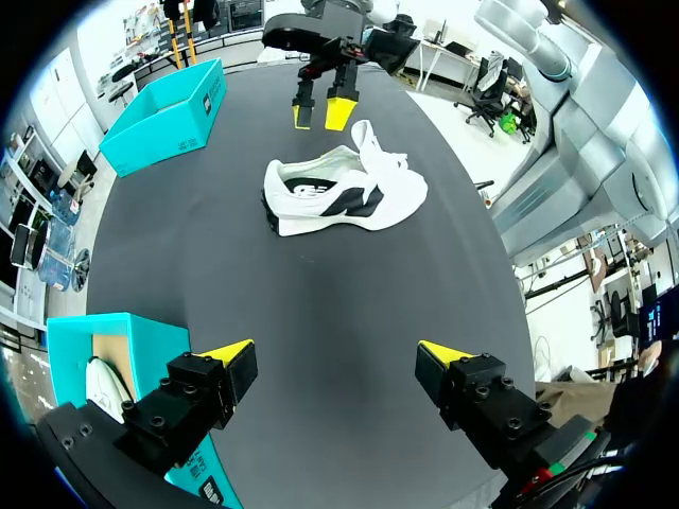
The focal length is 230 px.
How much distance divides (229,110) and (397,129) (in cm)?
48.5

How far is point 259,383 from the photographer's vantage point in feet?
0.90

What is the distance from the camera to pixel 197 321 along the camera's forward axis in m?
0.29

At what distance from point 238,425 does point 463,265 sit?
1.570 ft

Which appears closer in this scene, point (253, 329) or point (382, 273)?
point (253, 329)

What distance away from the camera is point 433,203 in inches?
17.05

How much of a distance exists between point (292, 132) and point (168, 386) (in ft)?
1.79

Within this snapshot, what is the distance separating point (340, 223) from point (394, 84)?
0.73m

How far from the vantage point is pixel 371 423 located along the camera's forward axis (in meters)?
0.27

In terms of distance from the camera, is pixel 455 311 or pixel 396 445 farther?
pixel 455 311

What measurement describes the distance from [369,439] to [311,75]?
1.757 ft

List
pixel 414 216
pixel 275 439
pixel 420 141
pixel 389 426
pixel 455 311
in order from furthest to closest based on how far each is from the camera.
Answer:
pixel 420 141 > pixel 414 216 > pixel 455 311 > pixel 389 426 > pixel 275 439

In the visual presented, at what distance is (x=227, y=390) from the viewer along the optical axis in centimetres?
6.7

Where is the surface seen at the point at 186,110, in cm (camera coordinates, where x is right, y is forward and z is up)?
(-32.0, 31.2, 31.4)

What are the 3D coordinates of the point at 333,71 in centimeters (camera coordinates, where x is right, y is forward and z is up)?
(-1.7, 66.0, 74.9)

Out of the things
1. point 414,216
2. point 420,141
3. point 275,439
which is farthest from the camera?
point 420,141

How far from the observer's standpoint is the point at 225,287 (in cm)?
31.8

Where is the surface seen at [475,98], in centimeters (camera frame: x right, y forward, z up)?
(172.1, 184.5, 201.8)

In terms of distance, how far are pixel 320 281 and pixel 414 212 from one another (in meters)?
0.23

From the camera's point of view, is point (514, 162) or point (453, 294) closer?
point (453, 294)

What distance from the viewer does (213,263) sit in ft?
1.08

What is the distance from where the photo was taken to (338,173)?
35.0 cm

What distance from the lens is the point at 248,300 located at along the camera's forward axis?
316 millimetres
